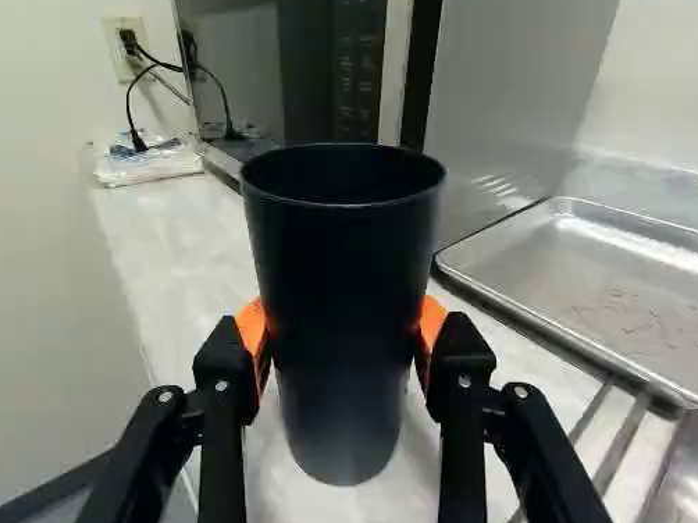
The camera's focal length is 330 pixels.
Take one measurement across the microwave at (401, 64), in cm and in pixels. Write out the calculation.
Actual span ≈ 60.7 cm
Edges: (184, 64), (598, 64)
Apparent span = 598 - 184 = 414 px
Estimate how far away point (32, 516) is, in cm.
90.0
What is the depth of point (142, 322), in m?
0.300
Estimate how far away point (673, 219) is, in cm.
43.3
